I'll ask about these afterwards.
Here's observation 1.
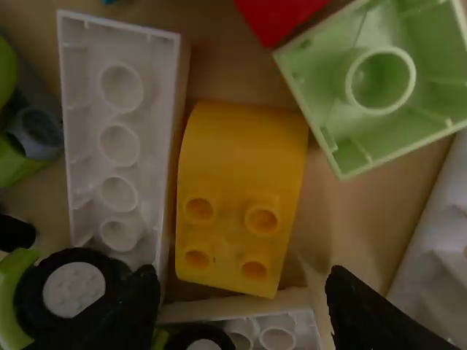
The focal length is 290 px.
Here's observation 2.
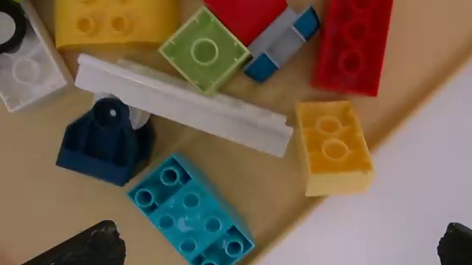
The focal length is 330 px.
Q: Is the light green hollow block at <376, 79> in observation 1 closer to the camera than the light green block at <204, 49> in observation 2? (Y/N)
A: Y
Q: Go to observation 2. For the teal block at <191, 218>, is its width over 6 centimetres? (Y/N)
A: N
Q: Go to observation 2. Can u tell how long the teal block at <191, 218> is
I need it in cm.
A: Roughly 6.4 centimetres
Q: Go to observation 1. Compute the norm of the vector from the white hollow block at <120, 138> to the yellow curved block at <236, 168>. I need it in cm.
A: Roughly 3.6 centimetres
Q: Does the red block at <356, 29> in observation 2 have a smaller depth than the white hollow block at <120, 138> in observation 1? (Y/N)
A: N
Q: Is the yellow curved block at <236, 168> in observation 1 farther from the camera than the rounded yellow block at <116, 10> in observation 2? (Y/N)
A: N
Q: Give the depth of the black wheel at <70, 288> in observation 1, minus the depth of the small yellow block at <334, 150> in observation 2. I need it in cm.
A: -8.0 centimetres
